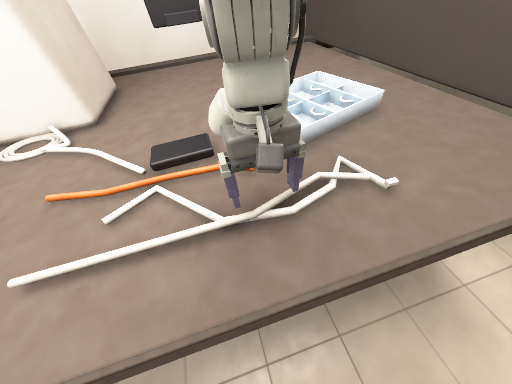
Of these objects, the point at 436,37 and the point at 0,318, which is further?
the point at 436,37

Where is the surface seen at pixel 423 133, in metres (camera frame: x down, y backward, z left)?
(-0.151, -0.497, -0.434)

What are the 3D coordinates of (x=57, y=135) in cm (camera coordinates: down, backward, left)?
(-18.5, -62.9, 65.0)

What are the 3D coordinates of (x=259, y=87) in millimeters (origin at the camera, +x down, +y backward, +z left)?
(-100, -183, -3)

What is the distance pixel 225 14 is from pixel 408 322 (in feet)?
3.821

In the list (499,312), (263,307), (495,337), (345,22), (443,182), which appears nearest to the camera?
(263,307)

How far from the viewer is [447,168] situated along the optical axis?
40.8 centimetres

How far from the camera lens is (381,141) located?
0.490 m

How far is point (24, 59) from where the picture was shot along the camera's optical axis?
530 millimetres

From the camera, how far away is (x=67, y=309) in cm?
28.7

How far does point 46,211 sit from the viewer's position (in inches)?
16.93

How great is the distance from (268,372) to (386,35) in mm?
1451

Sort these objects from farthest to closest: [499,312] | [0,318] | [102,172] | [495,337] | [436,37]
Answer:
[499,312] > [495,337] > [436,37] > [102,172] > [0,318]

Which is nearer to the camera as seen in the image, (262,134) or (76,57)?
(262,134)

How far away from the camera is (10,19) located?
0.479m

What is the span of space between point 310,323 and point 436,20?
47.84 inches

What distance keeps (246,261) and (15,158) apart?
30.97 inches

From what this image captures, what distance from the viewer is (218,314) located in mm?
265

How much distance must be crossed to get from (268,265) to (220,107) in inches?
9.41

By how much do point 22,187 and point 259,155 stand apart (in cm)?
69.2

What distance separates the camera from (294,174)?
12.01 inches

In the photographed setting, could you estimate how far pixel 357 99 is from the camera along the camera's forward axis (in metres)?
0.566

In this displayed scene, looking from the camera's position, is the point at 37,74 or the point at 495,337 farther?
the point at 495,337
